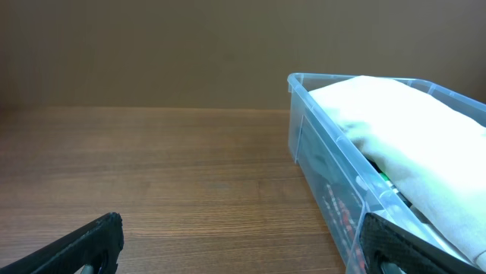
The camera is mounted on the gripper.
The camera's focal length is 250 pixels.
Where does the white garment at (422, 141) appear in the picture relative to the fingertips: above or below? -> above
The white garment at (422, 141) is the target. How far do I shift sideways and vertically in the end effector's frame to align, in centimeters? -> 19.2 to the right, 4.6 down
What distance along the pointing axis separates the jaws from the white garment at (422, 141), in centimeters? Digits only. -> 16.2
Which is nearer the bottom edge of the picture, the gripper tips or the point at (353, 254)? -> the point at (353, 254)
